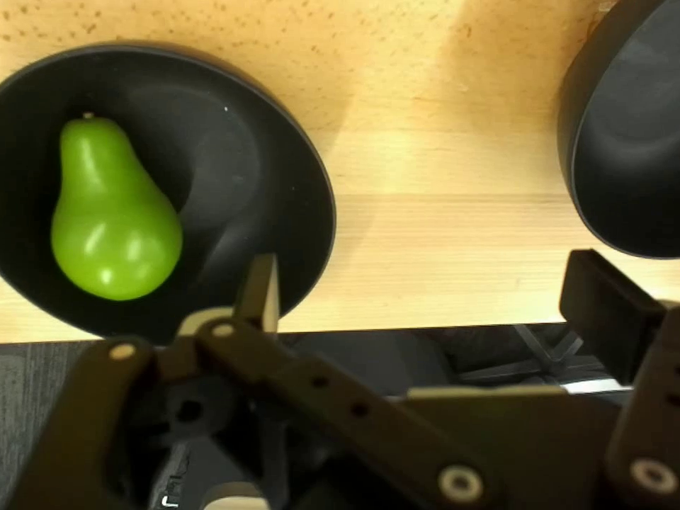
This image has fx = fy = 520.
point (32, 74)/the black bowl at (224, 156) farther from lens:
The black bowl at (224, 156)
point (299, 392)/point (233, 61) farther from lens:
Point (233, 61)
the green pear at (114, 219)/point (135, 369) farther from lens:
The green pear at (114, 219)
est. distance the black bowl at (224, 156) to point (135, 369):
207 mm
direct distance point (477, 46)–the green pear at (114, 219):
209 mm
